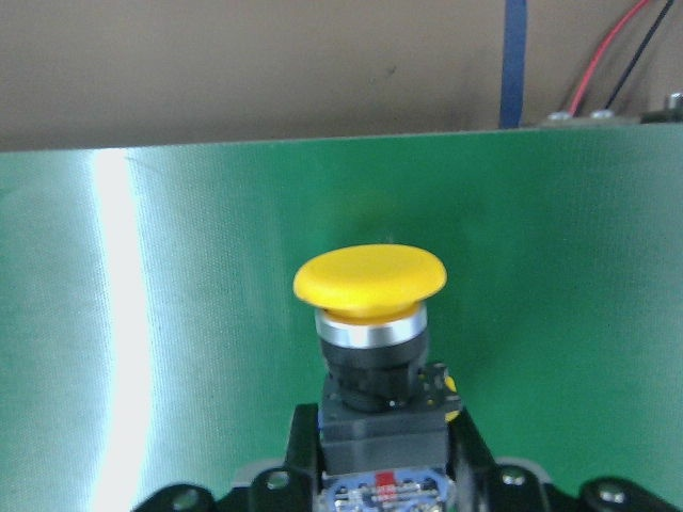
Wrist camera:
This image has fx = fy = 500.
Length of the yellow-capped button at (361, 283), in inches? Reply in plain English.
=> The object referred to as the yellow-capped button at (361, 283) is roughly 1.7 in long.
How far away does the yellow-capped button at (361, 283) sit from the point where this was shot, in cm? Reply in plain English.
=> The distance between the lens and the yellow-capped button at (361, 283) is 13.2 cm.
